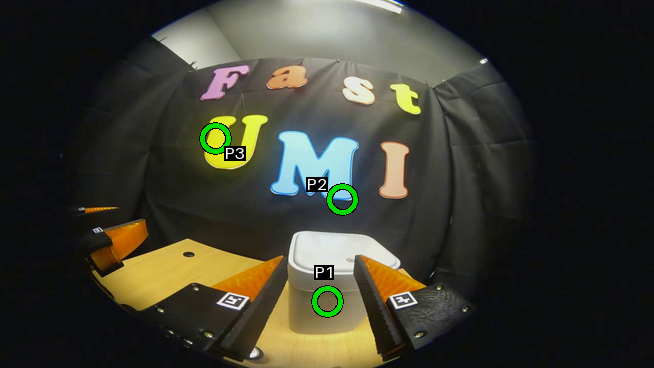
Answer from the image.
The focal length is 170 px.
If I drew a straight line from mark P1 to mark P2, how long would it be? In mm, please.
488 millimeters
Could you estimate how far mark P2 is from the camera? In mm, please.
667 millimeters
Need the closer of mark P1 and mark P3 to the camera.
Mark P1
